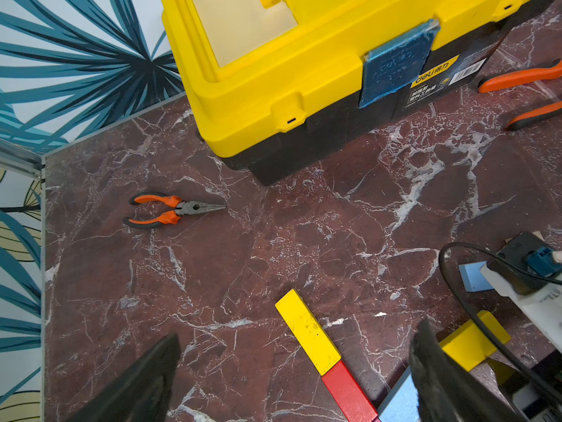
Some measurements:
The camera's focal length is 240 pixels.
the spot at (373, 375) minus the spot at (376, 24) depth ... 9.2 centimetres
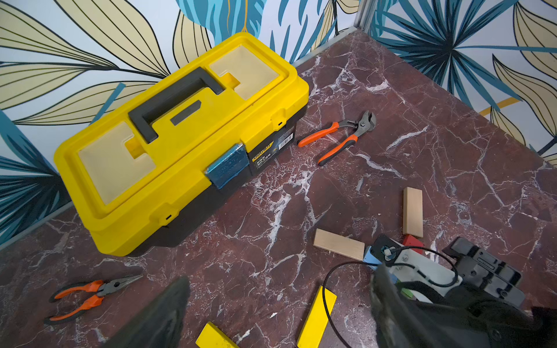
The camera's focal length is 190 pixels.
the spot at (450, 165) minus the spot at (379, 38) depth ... -20.9 centimetres
